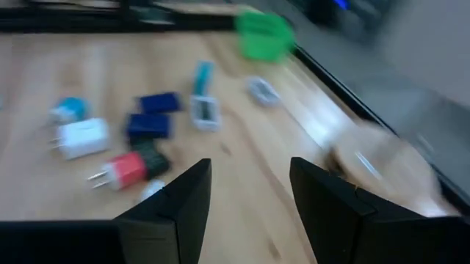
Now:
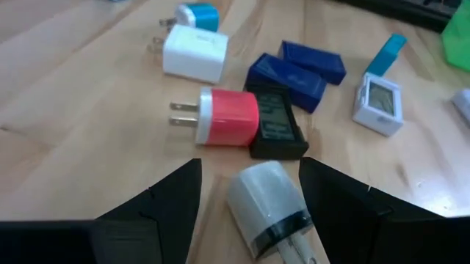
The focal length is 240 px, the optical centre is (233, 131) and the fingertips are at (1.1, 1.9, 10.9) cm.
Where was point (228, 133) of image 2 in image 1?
[129, 178]
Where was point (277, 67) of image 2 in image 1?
[142, 122]
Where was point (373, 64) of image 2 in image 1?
[196, 88]
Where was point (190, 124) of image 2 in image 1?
[105, 182]
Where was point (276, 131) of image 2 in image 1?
[155, 162]
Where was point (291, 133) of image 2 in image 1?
[163, 159]
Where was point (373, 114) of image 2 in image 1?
[203, 124]
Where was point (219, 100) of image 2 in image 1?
[117, 165]
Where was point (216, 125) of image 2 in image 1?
[122, 178]
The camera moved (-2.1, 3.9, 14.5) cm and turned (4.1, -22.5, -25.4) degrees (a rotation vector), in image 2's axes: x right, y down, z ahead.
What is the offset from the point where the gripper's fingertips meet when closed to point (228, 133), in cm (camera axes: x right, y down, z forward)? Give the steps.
Same point in image 1: (129, 178)
Lens distortion: small
Without the rotation = (129, 178) rotated by (-4.1, 22.5, 25.4) degrees = (213, 165)
Parallax in y = 165 - 133 = 32 px
Pixels from centre = 165 - 131 = 34 px
Depth = (focal length * move down - pixels from centre * move ahead) / parallax = (240 * 3.9 - 34 * 14.5) / 32 = (936 - 493) / 32 = 443 / 32 = 13.8 cm
Right of the camera = (x - centre x) * depth / focal length = (228 - 233) * 13.8 / 240 = -0.3 cm
Down from the camera = (y - centre y) * depth / focal length = (133 - 131) * 13.8 / 240 = 0.1 cm
Offset = (right, down, depth) - fingertips = (-0.3, 0.1, 13.8) - (1.1, 1.9, 10.9) = (-1.4, -1.8, 2.9) cm
Between the fingers? no
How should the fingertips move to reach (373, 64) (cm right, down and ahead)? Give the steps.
Same point in image 1: (196, 88)
Lens distortion: small
Without the rotation = (196, 88) rotated by (-4.1, 22.5, 25.4) degrees = (307, 113)
Parallax in x = 307 - 373 = -66 px
Pixels from centre = 307 - 233 = 74 px
Depth = (focal length * move right - pixels from centre * move ahead) / parallax = (240 * (-2.1) - 74 * 14.5) / (-66) = (-504 - 1073) / (-66) = -1577 / (-66) = 23.9 cm
Right of the camera: about 14.2 cm
Down from the camera: about -6.8 cm
Offset = (right, down, depth) - fingertips = (14.2, -6.8, 23.9) - (1.1, 1.9, 10.9) = (13.1, -8.7, 13.0) cm
Between the fingers? no
